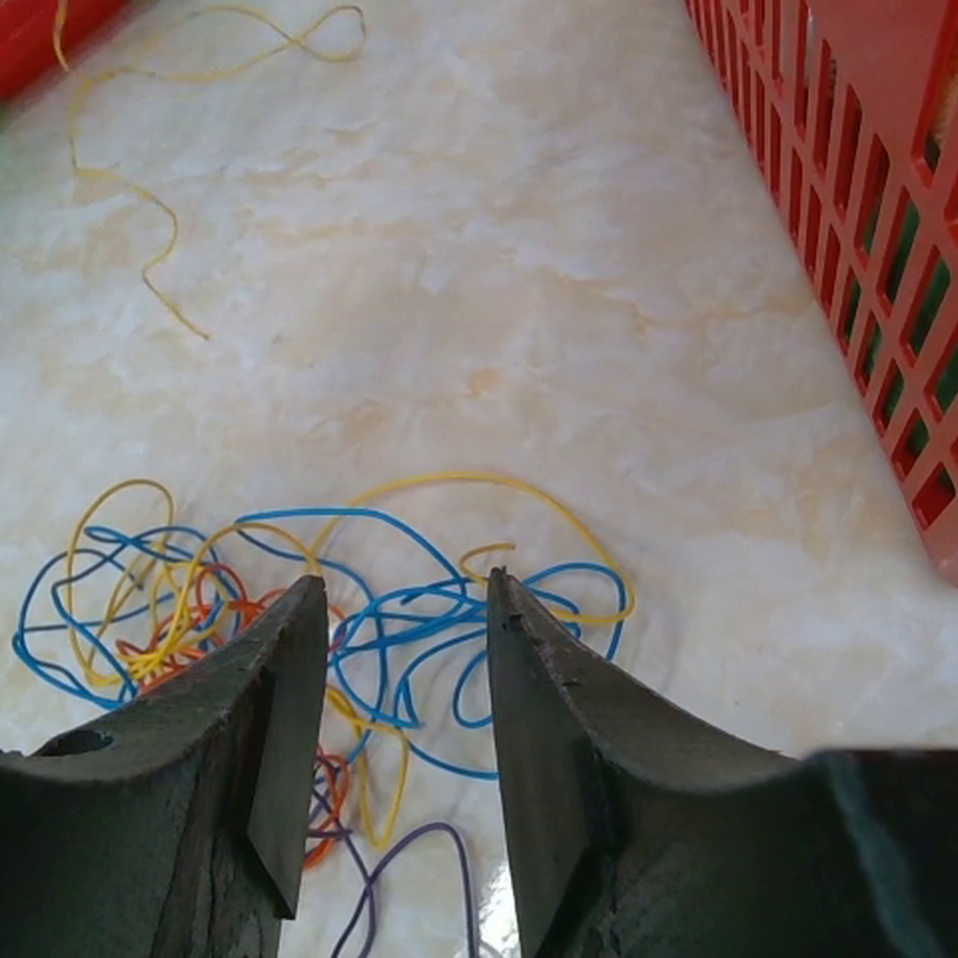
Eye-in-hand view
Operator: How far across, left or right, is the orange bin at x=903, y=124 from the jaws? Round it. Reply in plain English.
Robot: 0.09m to the right to line up with the orange bin at x=903, y=124.
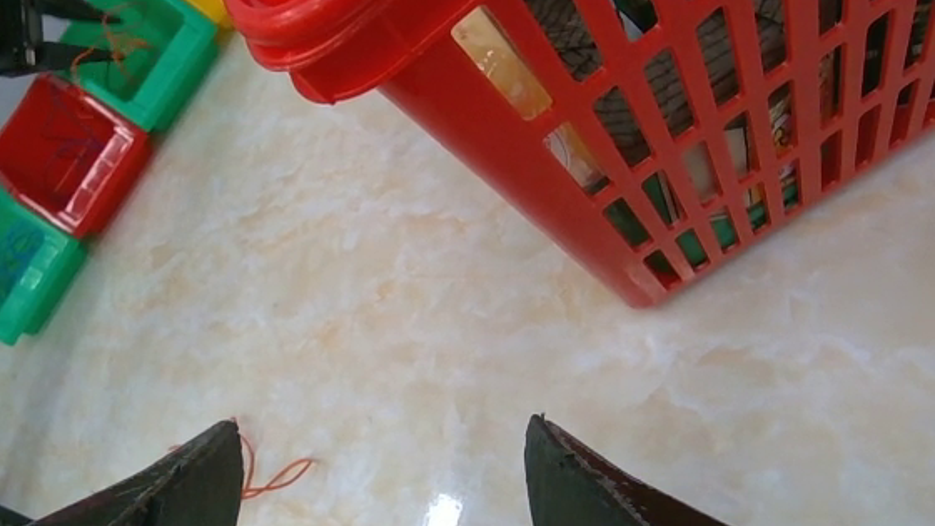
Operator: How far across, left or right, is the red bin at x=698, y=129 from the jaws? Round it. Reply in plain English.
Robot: 0.10m to the right to line up with the red bin at x=698, y=129.
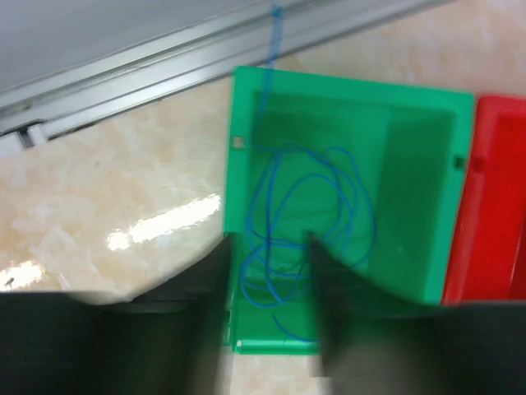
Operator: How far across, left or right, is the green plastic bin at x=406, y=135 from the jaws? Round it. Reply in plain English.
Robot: 0.08m to the right to line up with the green plastic bin at x=406, y=135.
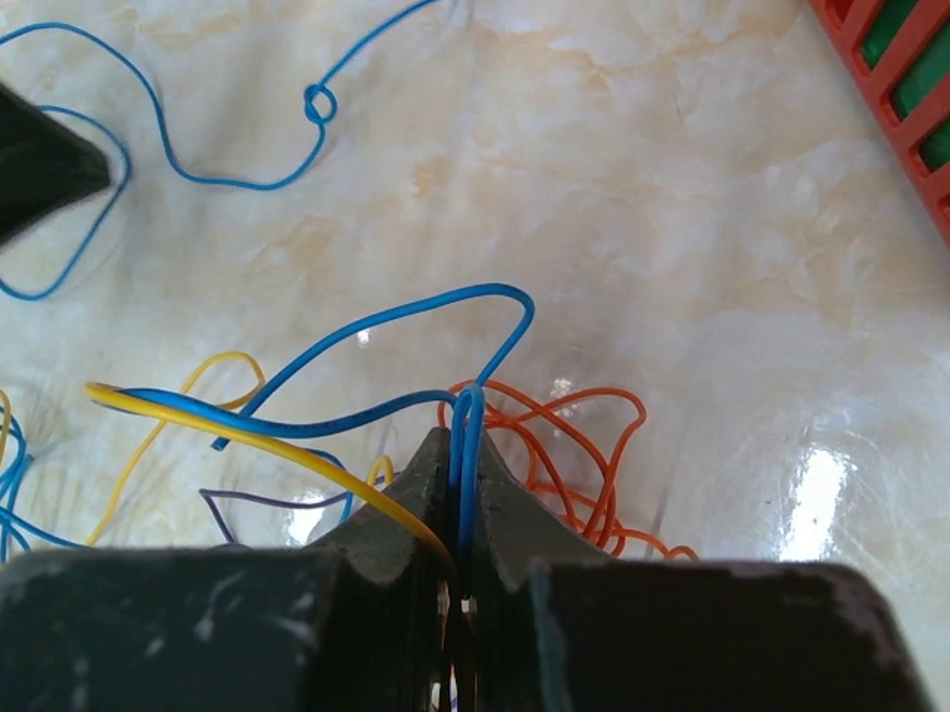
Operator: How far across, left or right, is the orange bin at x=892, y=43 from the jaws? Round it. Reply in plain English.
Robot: 0.09m to the right to line up with the orange bin at x=892, y=43.
